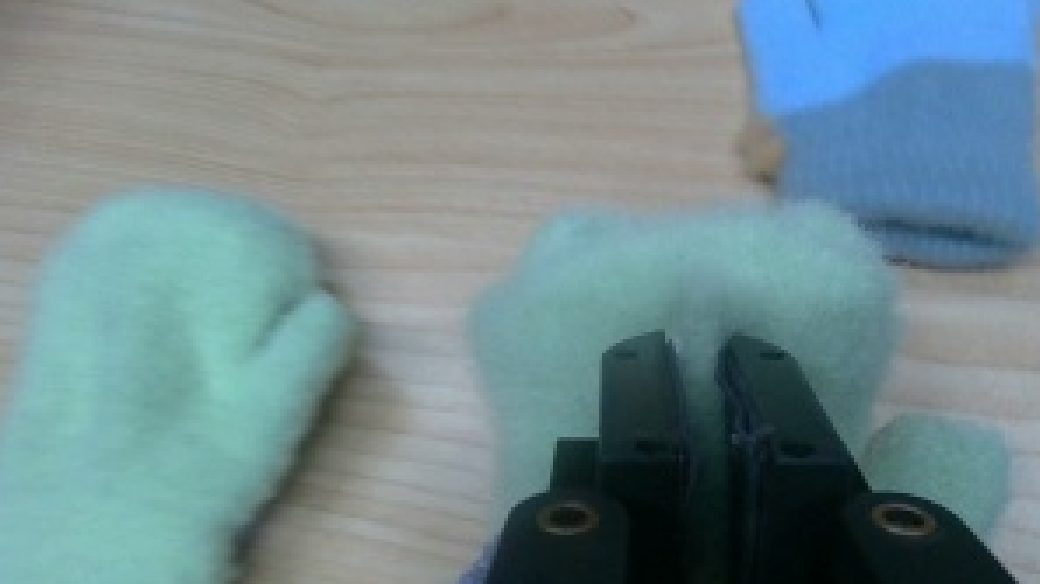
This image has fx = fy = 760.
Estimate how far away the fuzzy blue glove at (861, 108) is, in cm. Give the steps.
Real span ≈ 6.8 cm
Edges: (758, 108), (1034, 108)
Apparent span = 1034 - 758 = 276 px
Distance from the camera = focal length · real span / apparent span = 760 · 6.8 / 276 = 18.7 cm
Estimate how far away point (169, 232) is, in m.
0.168
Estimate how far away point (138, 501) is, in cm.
14.5
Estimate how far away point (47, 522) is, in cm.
14.7
